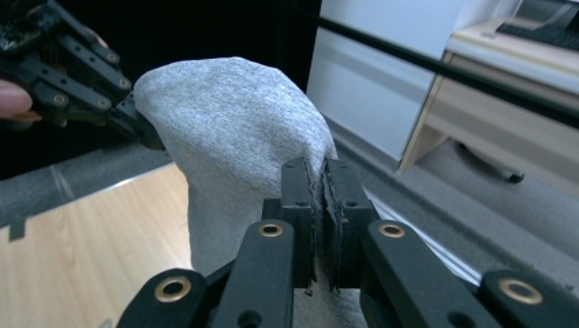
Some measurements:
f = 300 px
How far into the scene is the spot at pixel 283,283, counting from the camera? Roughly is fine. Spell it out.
Five centimetres.
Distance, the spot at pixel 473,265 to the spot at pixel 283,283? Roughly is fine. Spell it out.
One hundred forty-three centimetres.
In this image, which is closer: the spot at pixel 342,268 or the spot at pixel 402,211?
The spot at pixel 342,268.
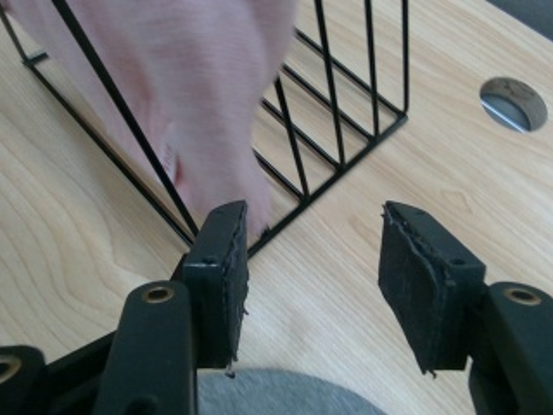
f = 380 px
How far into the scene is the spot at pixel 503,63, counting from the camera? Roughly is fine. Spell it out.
Twenty-eight centimetres.
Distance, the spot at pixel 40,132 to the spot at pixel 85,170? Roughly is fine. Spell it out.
Four centimetres.
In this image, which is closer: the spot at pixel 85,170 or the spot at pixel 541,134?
The spot at pixel 85,170.
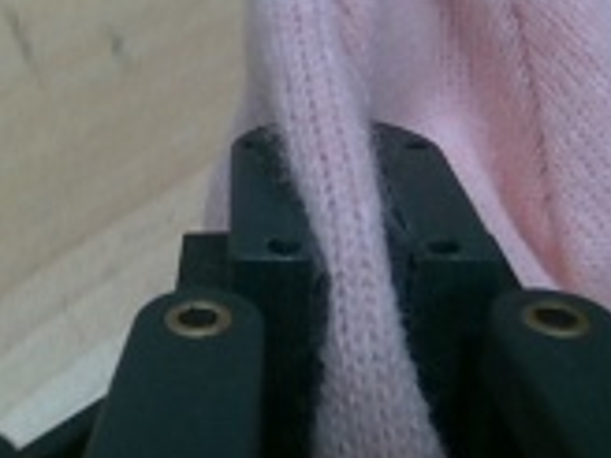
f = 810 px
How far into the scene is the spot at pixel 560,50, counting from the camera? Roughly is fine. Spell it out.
Thirteen centimetres.
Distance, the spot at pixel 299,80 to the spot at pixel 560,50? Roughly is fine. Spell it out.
Five centimetres.
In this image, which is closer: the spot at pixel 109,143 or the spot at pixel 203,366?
The spot at pixel 203,366.
